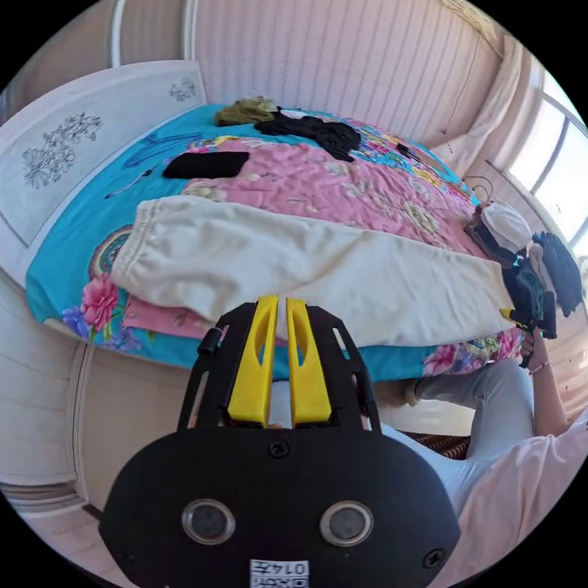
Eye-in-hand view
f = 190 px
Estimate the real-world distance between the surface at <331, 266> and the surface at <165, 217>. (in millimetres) 322 mm
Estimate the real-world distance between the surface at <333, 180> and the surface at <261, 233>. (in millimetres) 426 mm
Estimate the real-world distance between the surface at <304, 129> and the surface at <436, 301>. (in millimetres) 1061 mm
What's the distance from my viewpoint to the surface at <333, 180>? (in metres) 0.60 m
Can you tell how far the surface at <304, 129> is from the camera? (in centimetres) 84 cm
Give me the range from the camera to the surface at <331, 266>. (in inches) 14 in
